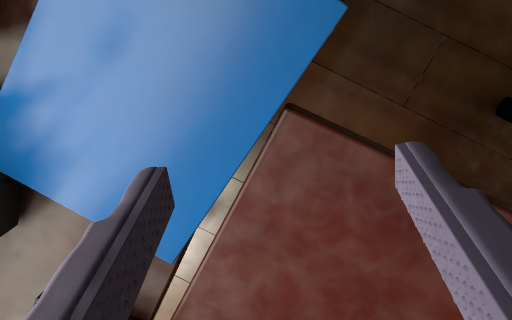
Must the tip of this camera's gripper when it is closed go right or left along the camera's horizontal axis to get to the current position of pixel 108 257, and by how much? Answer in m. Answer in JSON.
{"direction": "left", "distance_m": 0.046}

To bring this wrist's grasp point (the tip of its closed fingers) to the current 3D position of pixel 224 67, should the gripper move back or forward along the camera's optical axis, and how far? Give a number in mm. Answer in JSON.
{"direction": "forward", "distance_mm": 266}

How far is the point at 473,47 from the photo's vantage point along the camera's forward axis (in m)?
1.091

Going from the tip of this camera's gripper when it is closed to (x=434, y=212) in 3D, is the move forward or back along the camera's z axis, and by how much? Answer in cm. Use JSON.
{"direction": "back", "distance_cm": 4.7}

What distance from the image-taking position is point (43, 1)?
42.3 centimetres

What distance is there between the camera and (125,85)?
444mm

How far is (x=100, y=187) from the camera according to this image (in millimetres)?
488

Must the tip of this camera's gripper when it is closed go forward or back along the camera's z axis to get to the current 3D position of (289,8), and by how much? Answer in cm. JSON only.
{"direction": "forward", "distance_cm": 24.3}

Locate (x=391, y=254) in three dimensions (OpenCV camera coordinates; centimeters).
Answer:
(14.1, 9.9, 48.3)

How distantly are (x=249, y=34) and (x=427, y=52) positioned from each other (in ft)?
2.683

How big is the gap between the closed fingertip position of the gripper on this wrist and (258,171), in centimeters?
30.9

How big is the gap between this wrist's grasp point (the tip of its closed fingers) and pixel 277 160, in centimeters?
30.2

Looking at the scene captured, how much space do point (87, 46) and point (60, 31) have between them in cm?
2.7

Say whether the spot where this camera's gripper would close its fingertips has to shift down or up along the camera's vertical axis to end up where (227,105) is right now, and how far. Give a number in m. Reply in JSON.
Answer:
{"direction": "up", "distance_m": 0.058}

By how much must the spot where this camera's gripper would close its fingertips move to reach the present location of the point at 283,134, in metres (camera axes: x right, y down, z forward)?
(0.018, -0.031, 0.292)

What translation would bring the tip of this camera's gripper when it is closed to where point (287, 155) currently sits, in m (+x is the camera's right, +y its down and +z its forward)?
(0.023, -0.010, 0.298)

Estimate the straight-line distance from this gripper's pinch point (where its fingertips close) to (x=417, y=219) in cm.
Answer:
5.1

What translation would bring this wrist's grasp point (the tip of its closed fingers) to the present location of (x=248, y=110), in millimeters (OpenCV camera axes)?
(-16, -54, 280)

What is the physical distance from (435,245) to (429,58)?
3.583ft

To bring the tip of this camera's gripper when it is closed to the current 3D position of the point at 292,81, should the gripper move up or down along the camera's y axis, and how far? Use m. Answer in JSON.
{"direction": "up", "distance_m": 0.080}
